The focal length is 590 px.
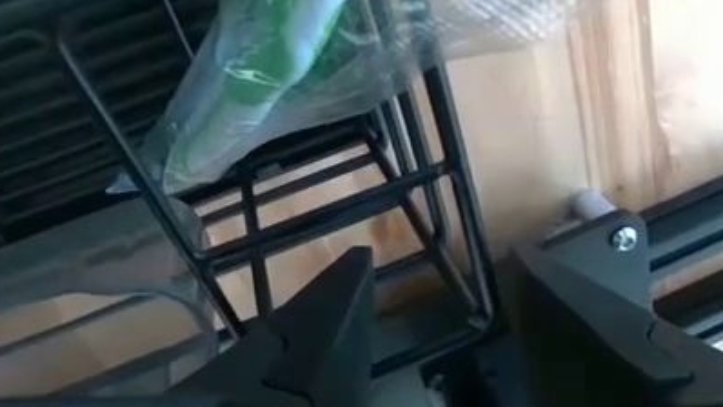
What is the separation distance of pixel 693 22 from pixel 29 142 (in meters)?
0.212

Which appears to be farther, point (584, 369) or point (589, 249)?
point (589, 249)

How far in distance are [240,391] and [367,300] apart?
0.034m

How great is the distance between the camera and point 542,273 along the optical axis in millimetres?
89

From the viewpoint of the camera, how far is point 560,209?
22.5 cm

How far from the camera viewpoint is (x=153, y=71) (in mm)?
154

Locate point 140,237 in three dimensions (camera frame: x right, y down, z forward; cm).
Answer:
(-6.3, 0.9, 17.3)

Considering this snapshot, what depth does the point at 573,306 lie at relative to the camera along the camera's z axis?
0.077 meters

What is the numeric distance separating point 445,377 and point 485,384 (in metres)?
0.018

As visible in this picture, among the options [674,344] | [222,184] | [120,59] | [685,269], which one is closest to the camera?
[674,344]

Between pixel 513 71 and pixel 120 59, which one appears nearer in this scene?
pixel 120 59

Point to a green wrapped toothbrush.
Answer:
[277,42]

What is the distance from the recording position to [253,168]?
0.606 feet

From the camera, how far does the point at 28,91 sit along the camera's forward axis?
0.150 meters

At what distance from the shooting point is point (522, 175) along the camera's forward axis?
0.697 ft

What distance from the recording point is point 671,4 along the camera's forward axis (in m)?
0.190

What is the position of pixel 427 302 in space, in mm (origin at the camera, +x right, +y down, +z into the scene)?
(25, 36, 218)

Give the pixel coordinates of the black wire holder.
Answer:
[19,166]

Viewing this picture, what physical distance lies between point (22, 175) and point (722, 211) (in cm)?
24.3
